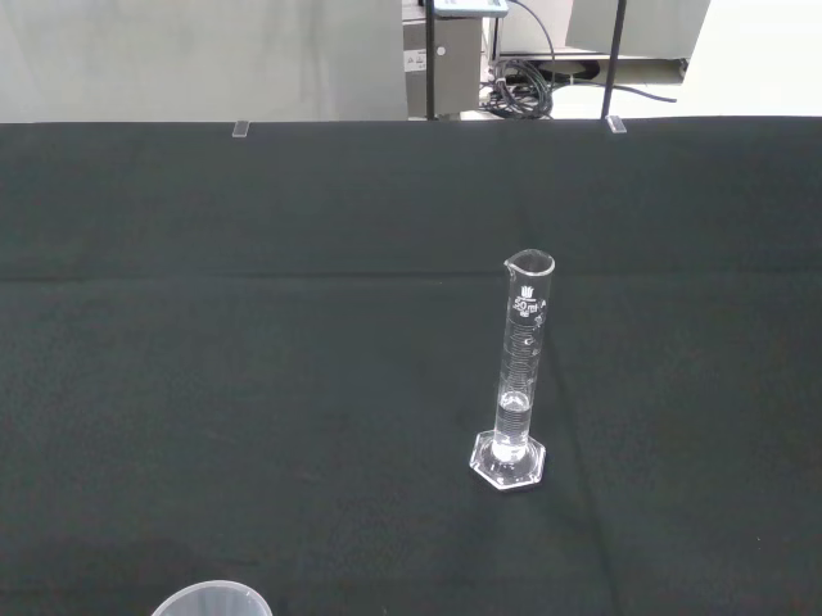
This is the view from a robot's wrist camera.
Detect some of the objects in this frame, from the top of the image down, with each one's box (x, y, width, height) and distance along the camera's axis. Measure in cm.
- coiled black cable: [483, 0, 73, 119], 261.5 cm
- gray metal box: [403, 5, 79, 112], 218.7 cm

